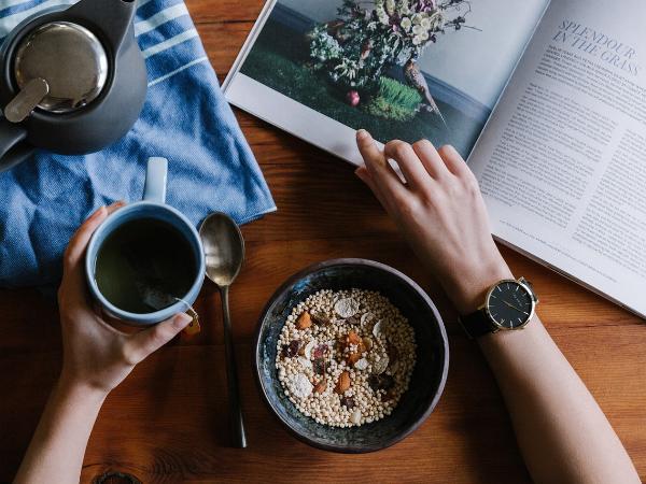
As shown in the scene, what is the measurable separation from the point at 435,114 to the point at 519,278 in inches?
8.6

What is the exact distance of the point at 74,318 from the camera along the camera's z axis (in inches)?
23.7

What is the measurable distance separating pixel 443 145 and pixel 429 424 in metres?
0.32

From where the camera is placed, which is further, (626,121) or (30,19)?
(626,121)

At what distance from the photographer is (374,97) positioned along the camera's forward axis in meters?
0.75

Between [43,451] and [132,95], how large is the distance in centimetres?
36

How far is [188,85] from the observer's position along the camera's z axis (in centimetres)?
72

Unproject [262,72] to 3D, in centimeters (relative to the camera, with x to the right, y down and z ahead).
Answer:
(-7, -20, 75)

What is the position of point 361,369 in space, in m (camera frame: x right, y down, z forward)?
(0.04, 0.14, 0.70)

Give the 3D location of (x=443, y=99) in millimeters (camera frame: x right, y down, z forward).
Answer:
(143, -169, 745)

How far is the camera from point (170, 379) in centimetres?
71

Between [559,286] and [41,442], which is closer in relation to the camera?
[41,442]

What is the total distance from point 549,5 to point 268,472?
63 cm

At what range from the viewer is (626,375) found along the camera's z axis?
75 centimetres

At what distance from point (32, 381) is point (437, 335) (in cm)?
45

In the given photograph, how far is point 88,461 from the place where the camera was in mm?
692

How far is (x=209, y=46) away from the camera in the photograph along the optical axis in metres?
0.75

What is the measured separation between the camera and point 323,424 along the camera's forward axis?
0.68 meters

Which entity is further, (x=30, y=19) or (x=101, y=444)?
(x=101, y=444)

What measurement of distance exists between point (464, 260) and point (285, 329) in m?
0.21

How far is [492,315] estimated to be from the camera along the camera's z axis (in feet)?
2.25
